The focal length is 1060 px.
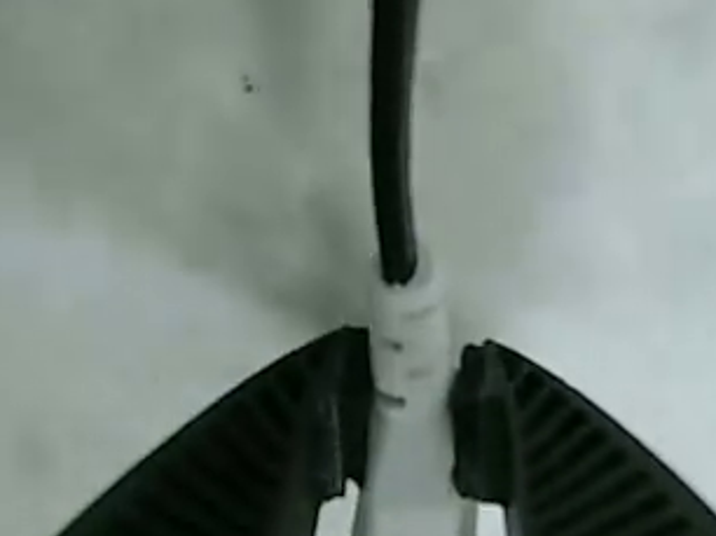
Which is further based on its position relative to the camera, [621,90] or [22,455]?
[22,455]

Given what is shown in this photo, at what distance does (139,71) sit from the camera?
0.385ft

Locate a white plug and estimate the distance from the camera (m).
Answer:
(410, 534), 0.128 m

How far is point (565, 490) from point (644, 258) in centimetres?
3.2

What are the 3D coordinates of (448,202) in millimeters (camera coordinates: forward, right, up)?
(121, 10, 8)

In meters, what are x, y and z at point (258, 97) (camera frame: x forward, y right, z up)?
(0.117, -0.011, 0.019)

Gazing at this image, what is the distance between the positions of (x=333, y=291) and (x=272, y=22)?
0.113 ft

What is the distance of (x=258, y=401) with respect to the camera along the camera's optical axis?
0.117m

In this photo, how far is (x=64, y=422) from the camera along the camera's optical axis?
14.7 cm

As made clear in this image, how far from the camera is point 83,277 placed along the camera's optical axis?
13.4 centimetres

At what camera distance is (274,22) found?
11.2 cm

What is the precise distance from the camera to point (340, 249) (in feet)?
0.415

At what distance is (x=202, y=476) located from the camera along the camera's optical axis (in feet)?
0.349

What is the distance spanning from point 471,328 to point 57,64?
56 mm

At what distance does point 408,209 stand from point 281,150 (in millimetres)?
16

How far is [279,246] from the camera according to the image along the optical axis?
12.8cm

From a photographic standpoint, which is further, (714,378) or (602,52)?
(714,378)

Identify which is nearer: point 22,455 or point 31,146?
point 31,146
